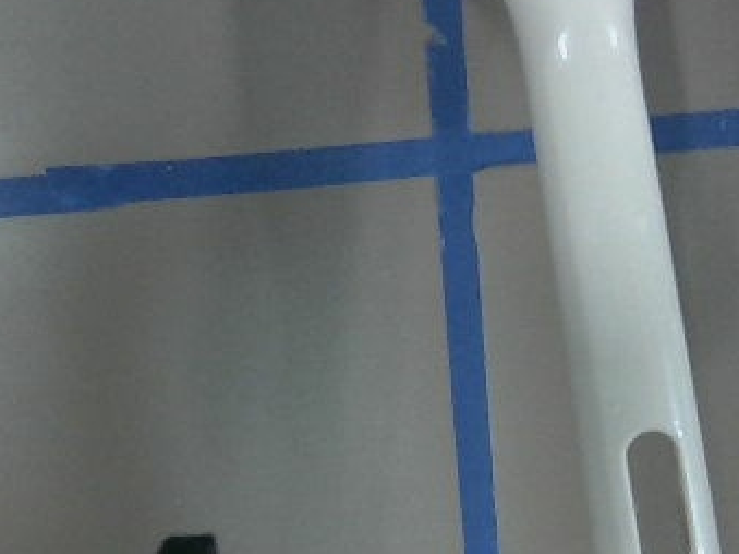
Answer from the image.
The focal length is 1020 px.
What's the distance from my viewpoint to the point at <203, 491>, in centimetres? 28.3 centimetres.
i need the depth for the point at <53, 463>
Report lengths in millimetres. 281 millimetres.
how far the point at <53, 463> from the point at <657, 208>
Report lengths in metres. 0.176 metres.
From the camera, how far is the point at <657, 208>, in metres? 0.197 metres.
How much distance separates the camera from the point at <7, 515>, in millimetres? 284 millimetres.
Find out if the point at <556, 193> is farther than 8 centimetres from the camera Yes.
